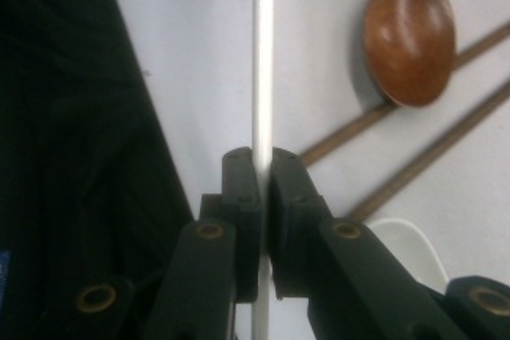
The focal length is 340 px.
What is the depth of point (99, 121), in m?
0.20
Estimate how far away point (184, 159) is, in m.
0.16
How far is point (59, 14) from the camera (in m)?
0.20
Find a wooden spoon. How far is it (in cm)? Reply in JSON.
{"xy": [410, 25], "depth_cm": 14.4}
